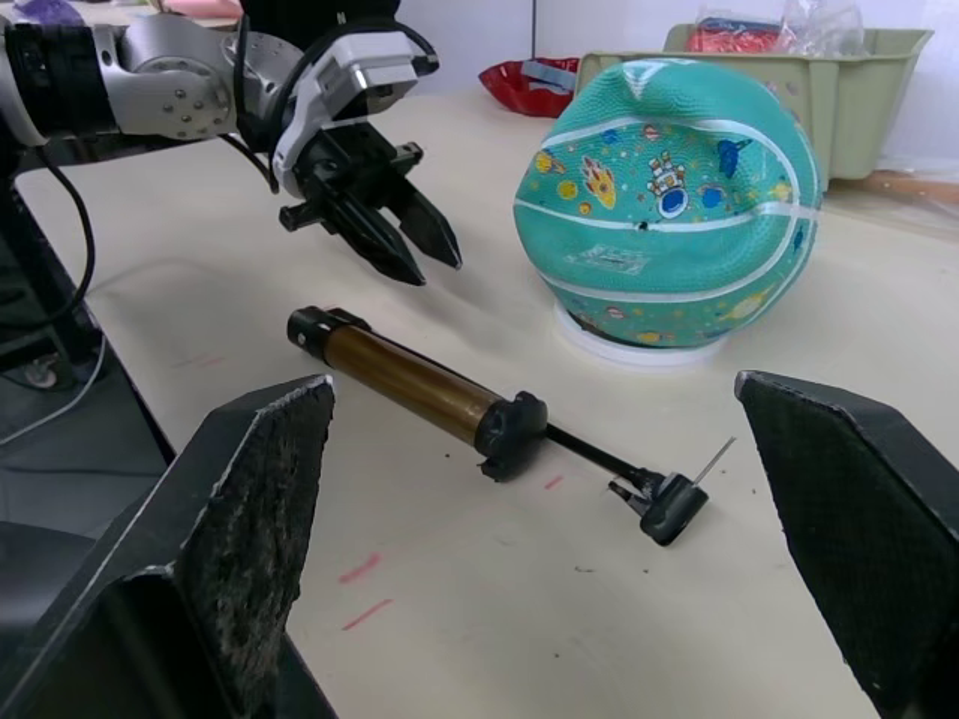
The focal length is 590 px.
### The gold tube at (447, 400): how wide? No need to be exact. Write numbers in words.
One inch.

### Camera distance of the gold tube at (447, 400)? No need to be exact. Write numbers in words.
Twelve inches.

